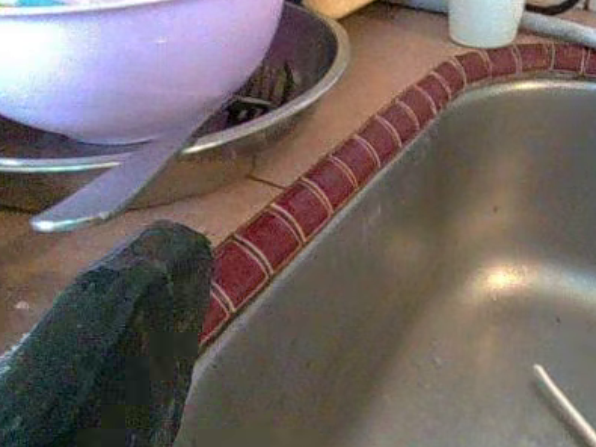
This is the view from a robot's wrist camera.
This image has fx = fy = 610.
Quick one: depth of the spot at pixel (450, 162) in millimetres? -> about 301 millimeters
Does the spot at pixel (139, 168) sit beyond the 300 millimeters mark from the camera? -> no
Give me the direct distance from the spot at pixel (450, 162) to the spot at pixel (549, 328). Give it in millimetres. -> about 132 millimeters
